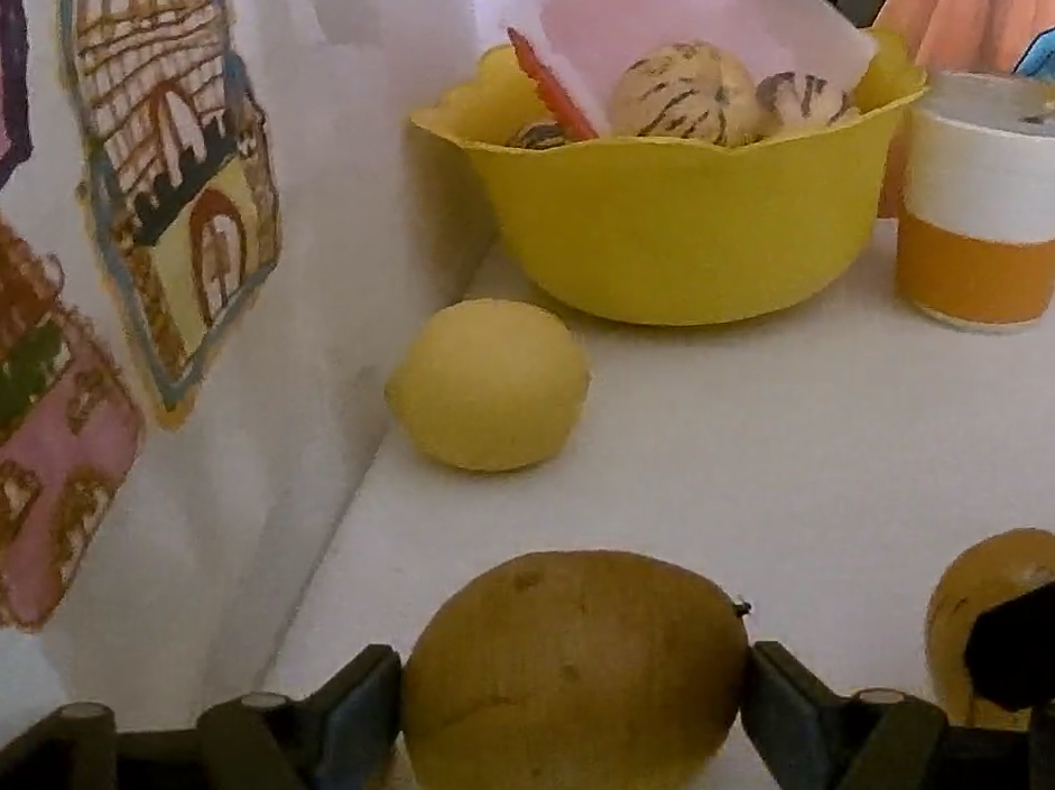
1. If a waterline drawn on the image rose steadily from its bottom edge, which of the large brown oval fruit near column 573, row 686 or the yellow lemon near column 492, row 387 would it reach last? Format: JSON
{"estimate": "the yellow lemon"}
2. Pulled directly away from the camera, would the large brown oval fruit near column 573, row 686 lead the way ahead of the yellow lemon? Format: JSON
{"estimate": "no"}
